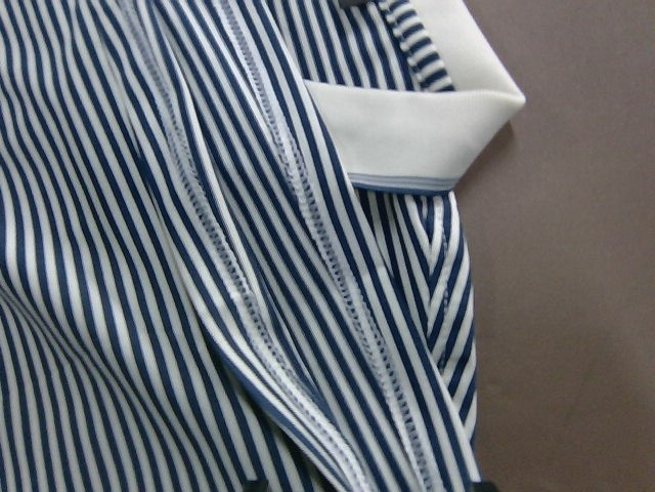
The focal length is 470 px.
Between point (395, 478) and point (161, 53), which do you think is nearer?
point (395, 478)

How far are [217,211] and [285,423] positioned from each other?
7.6 centimetres

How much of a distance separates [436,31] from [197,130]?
9.6 centimetres

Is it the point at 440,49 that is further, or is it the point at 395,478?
the point at 440,49

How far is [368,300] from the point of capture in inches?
6.40

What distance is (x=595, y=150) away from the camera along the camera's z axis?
0.167m

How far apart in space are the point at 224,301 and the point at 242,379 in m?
0.027

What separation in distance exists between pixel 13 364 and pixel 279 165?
4.84 inches

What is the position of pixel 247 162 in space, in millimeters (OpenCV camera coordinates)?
(-30, -31, 176)

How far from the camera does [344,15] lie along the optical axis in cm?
18.6

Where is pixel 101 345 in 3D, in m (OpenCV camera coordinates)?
(-0.079, 0.035, 0.165)

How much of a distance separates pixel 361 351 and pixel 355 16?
12.7cm

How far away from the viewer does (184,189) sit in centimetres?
17.3

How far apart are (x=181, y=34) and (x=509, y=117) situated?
0.427 feet

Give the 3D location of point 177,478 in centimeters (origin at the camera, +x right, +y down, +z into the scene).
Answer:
(-5.1, 7.9, 16.0)

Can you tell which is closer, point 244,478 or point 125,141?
point 244,478

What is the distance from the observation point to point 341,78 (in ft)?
0.599

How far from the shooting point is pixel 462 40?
17.3 centimetres

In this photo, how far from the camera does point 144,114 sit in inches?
7.20

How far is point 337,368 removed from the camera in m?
0.160

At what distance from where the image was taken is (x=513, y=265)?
16.3 centimetres
